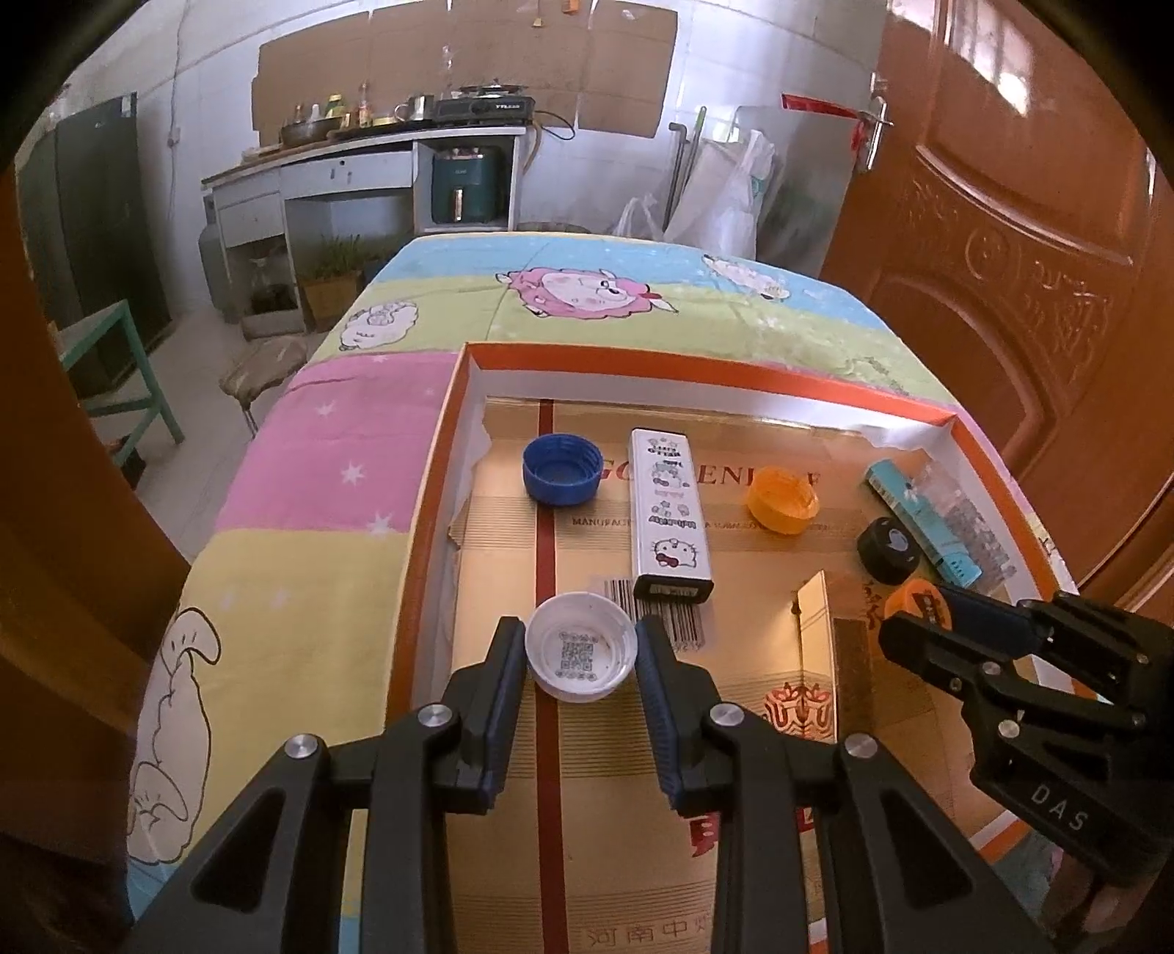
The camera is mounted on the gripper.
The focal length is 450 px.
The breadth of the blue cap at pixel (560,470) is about 3.0 cm.
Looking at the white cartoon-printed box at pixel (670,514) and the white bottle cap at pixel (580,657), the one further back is the white cartoon-printed box.
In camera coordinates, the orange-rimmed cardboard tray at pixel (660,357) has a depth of 19.3 cm.
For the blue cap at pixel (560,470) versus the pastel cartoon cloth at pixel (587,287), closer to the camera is the blue cap.
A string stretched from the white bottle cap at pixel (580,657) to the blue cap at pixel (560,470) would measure 7.5 cm.
